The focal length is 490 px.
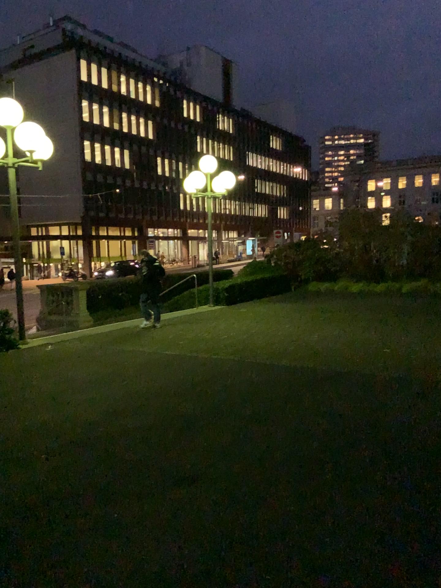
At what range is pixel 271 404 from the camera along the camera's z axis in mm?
4902

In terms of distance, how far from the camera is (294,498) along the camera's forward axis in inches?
122

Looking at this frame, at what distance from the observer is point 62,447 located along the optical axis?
4.01 metres

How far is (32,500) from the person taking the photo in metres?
3.15

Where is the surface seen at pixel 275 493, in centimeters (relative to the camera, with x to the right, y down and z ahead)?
(36, 134, 317)

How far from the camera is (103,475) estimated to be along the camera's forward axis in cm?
348

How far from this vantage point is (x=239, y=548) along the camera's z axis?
2594 millimetres

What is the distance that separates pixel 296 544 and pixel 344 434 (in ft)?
5.37

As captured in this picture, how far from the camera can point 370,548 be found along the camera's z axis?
2.56 metres

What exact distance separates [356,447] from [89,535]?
6.94ft

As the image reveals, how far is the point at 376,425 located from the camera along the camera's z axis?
4301 mm

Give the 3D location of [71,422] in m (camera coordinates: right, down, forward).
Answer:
(-1.40, 1.27, 4.59)

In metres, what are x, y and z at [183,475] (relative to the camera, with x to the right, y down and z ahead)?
(-0.25, 1.33, 3.45)

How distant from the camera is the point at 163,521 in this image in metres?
2.87
